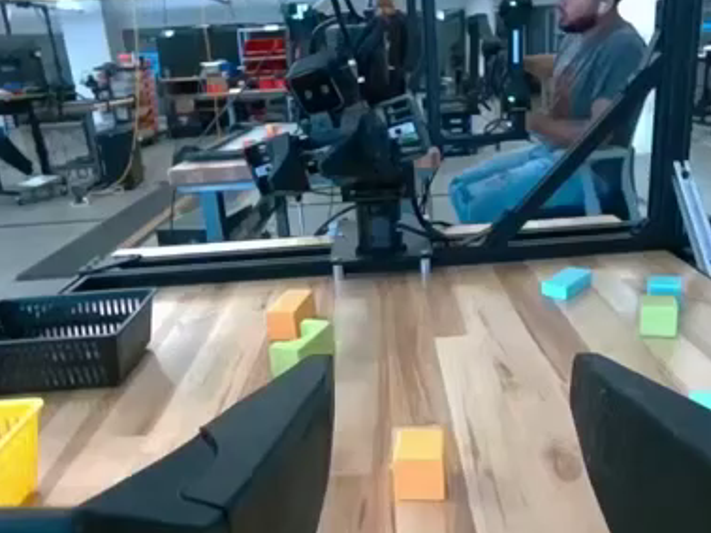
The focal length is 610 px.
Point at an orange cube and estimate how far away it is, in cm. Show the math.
Location: (416, 462)
Opposite edges: (418, 428), (418, 500)
Apparent size = 500 - 428 = 72 px
Real size ≈ 4.2 cm
Distance = focal length × real size / apparent size = 610 × 4.2 / 72 = 35.6 cm
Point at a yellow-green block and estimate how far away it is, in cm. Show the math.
Location: (316, 341)
Opposite edges: (269, 356), (332, 332)
Apparent size = √((332 - 269)² + (356 - 332)²) = 67 px
Real size ≈ 5.9 cm
Distance = focal length × real size / apparent size = 610 × 5.9 / 67 = 53.7 cm
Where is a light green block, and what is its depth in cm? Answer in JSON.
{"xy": [659, 307], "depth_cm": 54.4}
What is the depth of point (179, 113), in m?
4.133
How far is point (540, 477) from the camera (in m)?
0.379
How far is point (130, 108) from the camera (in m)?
4.066
